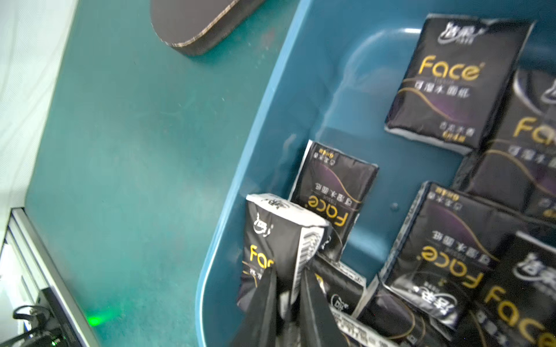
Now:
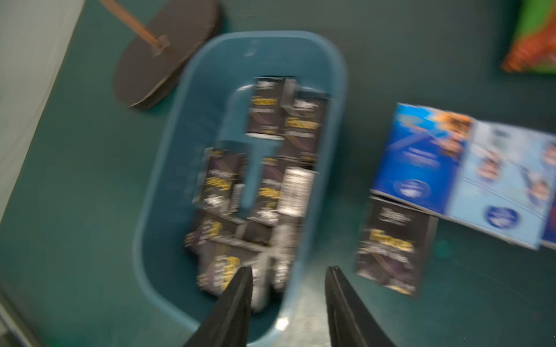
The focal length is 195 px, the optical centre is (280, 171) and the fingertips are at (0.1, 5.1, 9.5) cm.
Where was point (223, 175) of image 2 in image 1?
[335, 198]
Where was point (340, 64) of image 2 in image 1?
out of view
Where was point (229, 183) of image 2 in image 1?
[344, 215]
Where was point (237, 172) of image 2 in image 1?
[361, 198]
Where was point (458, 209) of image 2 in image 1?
out of view
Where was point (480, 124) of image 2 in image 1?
out of view
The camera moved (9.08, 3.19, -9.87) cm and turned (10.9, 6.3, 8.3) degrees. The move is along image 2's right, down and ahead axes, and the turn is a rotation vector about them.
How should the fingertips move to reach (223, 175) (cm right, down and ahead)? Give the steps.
In image 1: (335, 198)
Lens distortion: small
Without the rotation = (335, 198) rotated by (-10.9, -6.3, -8.3) degrees = (320, 229)
Disparity in x = 320 − 223 = 97 px
Pixels from centre = 320 − 280 = 40 px
Depth = (focal length × move right − pixels from centre × move ahead) / disparity = (195 × 9.08 − 40 × (-9.87)) / 97 = (1770.6 − (-394.8)) / 97 = 2165.4 / 97 = 22.3 cm
Right of the camera = (x − centre x) × depth / focal length = (223 − 280) × 22.3 / 195 = -6.5 cm
Down from the camera = (y − centre y) × depth / focal length = (175 − 171) × 22.3 / 195 = 0.5 cm
From the fingertips = (right, down, depth) − fingertips = (-6.5, 0.5, 22.3) − (0.1, 5.1, 9.5) = (-6.6, -4.6, 12.8) cm
Is that point where the fingertips would close? no
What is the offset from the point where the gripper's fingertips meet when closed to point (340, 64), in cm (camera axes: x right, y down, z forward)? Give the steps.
In image 1: out of view, so can't triangulate
Depth ≈ 15.2 cm
Right of the camera ≈ 4.6 cm
Down from the camera ≈ -7.8 cm
From the fingertips = (right, down, depth) − fingertips = (4.6, -7.8, 15.2) − (0.1, 5.1, 9.5) = (4.5, -12.9, 5.7) cm
Is that point where the fingertips would close? no
